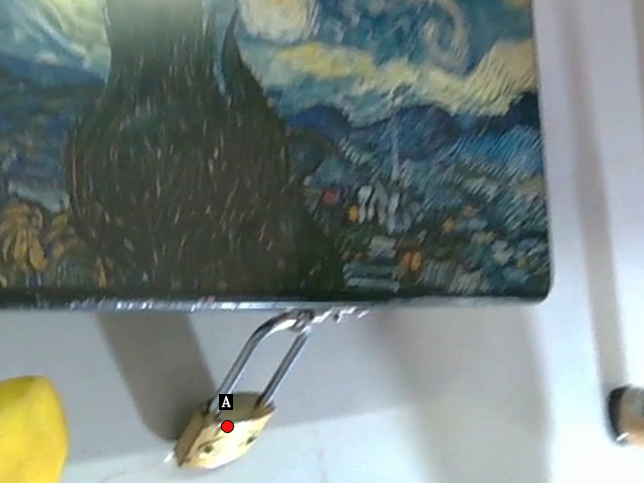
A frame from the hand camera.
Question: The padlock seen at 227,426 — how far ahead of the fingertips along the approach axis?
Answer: 90 mm

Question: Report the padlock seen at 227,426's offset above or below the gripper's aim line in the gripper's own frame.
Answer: 108 mm down

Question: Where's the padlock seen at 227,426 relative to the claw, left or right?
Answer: left

